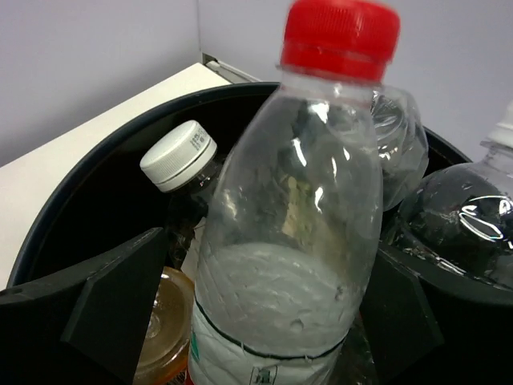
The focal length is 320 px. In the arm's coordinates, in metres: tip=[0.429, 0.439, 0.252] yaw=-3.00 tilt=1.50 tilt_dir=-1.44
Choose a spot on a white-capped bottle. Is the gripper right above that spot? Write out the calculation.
White-capped bottle: at (178, 156)
Where the gripper would land: (241, 342)
Offset right in the picture ≈ -0.037 m
Offset up in the picture ≈ 0.030 m
Picture right, in the arm's axes = (cos(yaw), sin(yaw)) = (cos(-3.00), sin(-3.00)) = (-0.990, -0.141)
Picture up, in the arm's axes = (-sin(yaw), cos(yaw)) = (0.141, -0.990)
Move = offset right · picture right + offset up · picture up = -0.037 · (-0.990, -0.141) + 0.030 · (0.141, -0.990) = (0.041, -0.024) m
New position = tip + move = (0.429, 0.439) + (0.041, -0.024) = (0.470, 0.415) m
Distance to move = √(0.041² + (-0.024)²) = 0.048 m
Lined up (within 0.02 m)? 0.048 ≥ 0.02, so no
